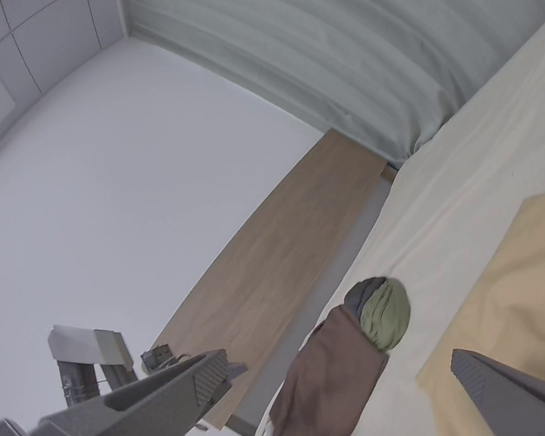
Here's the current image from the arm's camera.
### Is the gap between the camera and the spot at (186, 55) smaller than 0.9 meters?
no

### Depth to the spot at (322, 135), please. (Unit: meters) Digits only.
1.315

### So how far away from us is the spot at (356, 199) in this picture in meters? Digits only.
1.145

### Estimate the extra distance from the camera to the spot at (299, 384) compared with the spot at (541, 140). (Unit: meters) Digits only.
0.215

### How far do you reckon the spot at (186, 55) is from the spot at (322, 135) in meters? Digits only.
1.195

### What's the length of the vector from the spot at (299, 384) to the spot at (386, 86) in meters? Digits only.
1.192

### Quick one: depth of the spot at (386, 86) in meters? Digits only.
0.965

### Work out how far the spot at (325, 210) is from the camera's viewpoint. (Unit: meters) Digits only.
1.116

